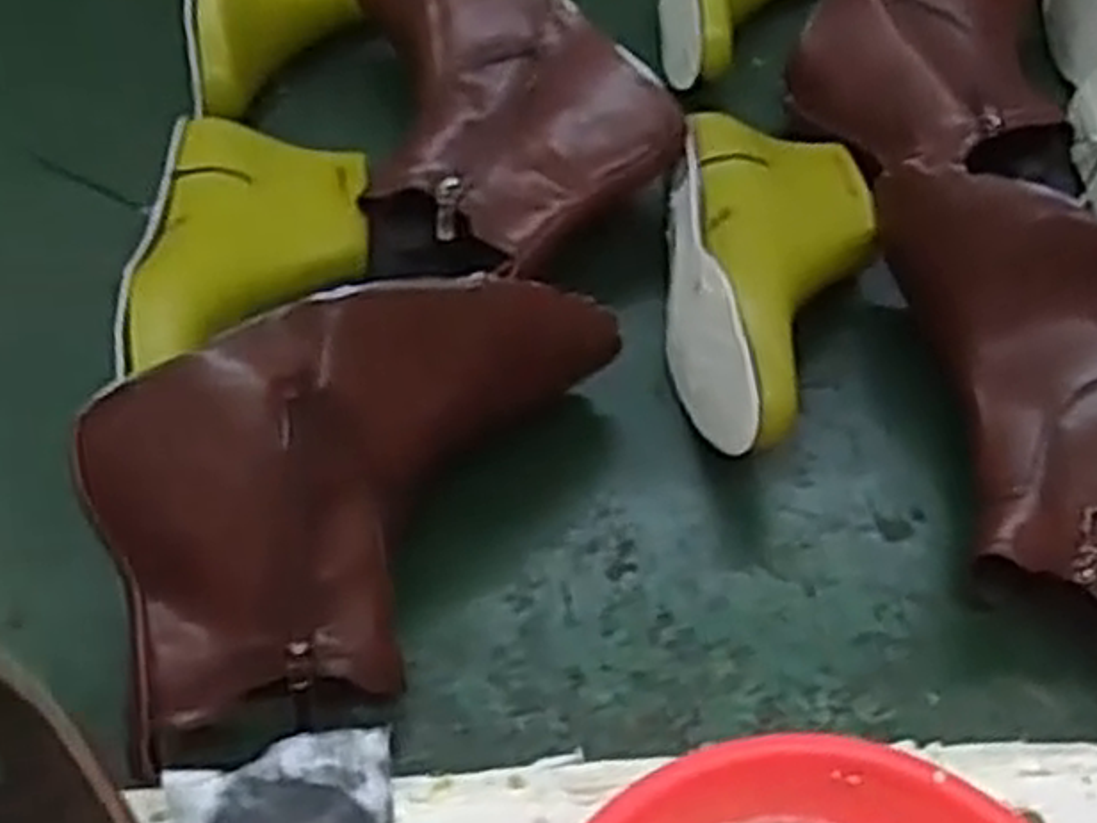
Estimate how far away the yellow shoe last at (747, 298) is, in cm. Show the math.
Opposite edges: (806, 141), (726, 456)
True size ≈ 16.7 cm
Size in the image = √((806 - 726)² + (456 - 141)²) = 325 px
Focal length ≈ 1300 px
Distance from the camera = focal length · true size / size in the image = 1300 · 16.7 / 325 = 66.8 cm
